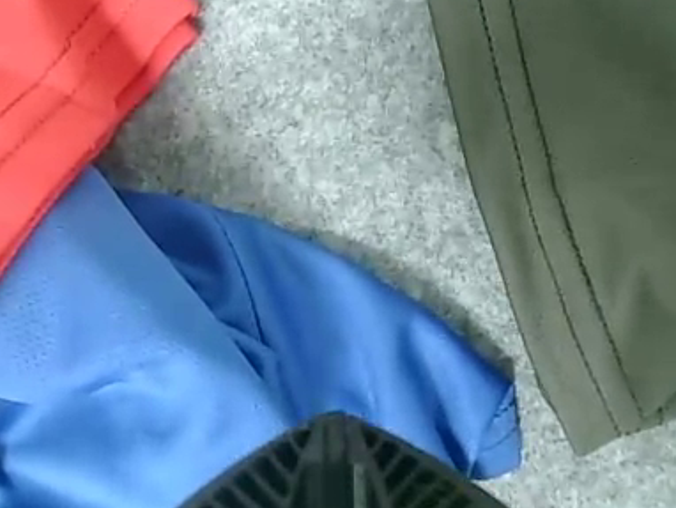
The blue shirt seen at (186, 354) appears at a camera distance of 164mm.
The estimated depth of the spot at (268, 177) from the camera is 211mm.
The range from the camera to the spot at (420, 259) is 206mm.
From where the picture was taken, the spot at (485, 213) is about 193mm away.
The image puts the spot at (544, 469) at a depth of 207mm.
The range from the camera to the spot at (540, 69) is 193mm.
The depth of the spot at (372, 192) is 206mm.
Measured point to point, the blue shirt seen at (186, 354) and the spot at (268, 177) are 63mm apart.
